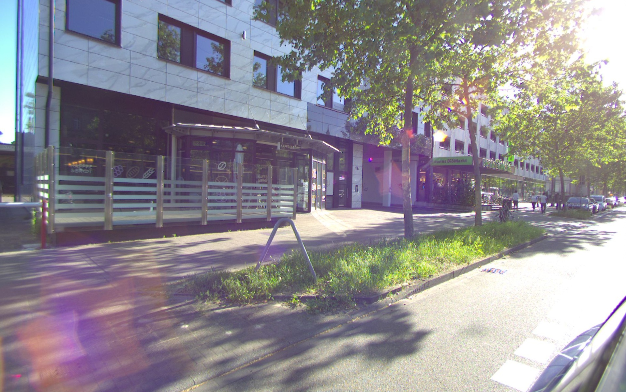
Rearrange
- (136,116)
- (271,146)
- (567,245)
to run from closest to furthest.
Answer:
(567,245), (136,116), (271,146)

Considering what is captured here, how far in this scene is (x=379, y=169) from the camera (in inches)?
1192

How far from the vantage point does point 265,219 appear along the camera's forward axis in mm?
11028

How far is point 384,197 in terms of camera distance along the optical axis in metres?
25.2

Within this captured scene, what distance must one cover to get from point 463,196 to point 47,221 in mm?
25043

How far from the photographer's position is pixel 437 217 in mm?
16748

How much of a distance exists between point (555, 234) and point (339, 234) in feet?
28.5

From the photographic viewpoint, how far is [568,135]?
83.3ft

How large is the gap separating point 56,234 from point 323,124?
43.3 feet

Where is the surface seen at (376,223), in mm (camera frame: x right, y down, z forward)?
(2746, 1213, 13133)

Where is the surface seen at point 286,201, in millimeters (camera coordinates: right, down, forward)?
(-805, 326, 11534)

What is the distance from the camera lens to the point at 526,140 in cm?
2282

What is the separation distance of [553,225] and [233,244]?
1532cm

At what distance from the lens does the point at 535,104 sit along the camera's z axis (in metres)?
11.8

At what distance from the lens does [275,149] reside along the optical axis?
17.2 m

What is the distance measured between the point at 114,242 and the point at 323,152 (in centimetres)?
1176

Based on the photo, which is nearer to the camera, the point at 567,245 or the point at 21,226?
the point at 21,226

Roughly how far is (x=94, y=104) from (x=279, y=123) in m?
7.45

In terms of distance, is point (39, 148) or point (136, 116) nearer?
point (39, 148)

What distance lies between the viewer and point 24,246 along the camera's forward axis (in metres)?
6.98

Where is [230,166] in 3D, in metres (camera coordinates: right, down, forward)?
(-3.25, -1.03, 13.46)

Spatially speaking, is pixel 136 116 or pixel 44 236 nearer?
pixel 44 236

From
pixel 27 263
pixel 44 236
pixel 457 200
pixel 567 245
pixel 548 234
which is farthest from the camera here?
pixel 457 200
